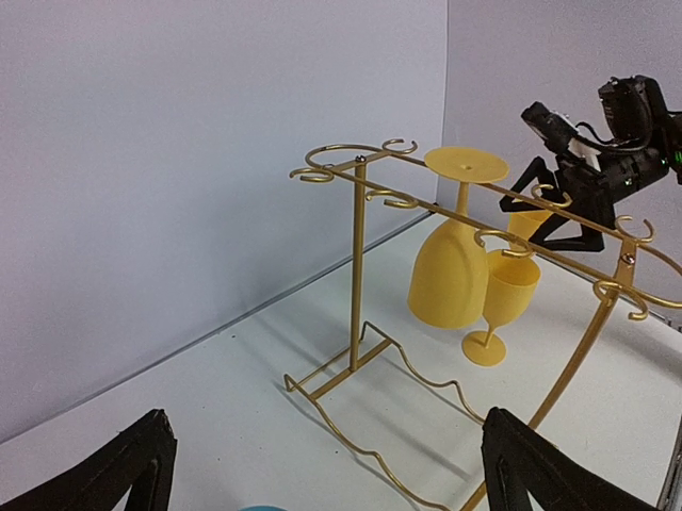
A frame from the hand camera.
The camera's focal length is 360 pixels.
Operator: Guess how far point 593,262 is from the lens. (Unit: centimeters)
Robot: About 68 centimeters.
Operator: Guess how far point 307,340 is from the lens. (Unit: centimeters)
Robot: About 58 centimeters.
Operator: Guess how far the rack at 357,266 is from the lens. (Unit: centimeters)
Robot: About 38 centimeters.
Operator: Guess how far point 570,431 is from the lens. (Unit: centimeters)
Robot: About 39 centimeters.
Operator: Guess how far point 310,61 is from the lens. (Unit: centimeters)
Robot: About 53 centimeters.
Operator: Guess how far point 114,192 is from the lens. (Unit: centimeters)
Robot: About 41 centimeters.
